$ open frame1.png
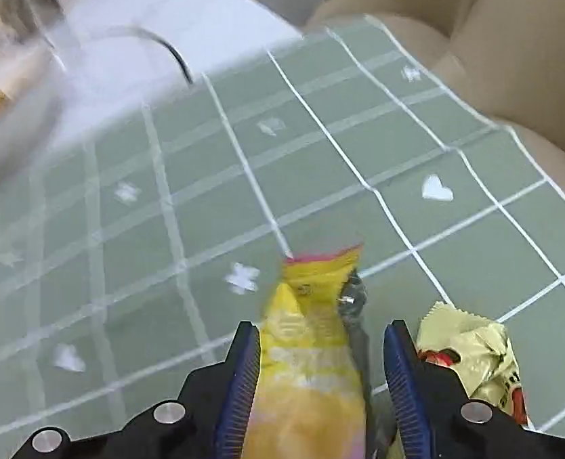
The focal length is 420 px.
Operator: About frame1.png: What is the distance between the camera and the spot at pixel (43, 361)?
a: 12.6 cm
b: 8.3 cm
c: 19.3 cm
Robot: c
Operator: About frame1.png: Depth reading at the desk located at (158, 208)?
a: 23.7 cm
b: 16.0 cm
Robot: a
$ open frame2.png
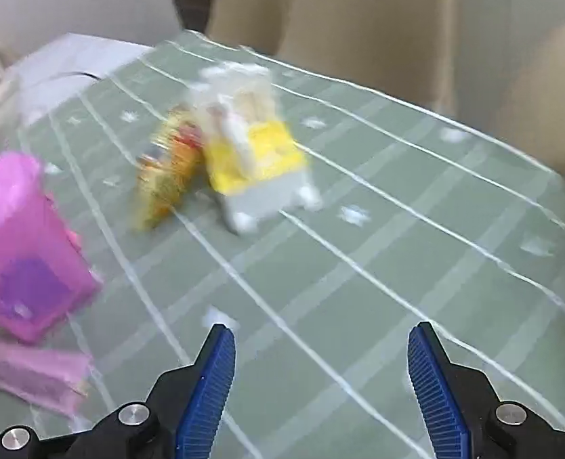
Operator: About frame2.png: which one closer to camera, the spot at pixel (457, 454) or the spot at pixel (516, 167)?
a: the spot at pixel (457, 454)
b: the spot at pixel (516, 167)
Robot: a
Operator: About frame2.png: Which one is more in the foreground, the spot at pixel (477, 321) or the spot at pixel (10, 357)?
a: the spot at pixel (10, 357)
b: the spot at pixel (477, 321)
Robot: b
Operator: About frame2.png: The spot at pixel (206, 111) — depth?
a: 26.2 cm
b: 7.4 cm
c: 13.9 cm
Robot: a
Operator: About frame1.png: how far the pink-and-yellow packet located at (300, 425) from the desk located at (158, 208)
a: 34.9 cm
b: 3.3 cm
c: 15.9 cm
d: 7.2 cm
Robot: c
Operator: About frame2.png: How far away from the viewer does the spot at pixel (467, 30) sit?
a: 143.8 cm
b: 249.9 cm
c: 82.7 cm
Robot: c
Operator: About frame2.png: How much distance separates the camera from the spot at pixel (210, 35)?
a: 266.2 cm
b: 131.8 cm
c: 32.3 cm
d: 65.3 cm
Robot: b
